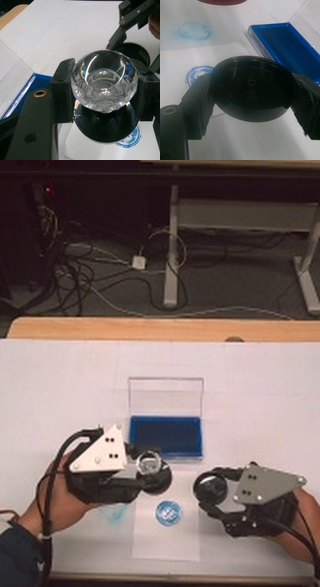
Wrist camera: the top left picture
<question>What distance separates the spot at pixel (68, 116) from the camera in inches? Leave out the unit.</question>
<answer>3.5</answer>
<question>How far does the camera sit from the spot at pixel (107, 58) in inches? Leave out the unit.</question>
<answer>3.9</answer>
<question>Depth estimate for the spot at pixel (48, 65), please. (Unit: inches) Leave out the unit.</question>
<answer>12.3</answer>
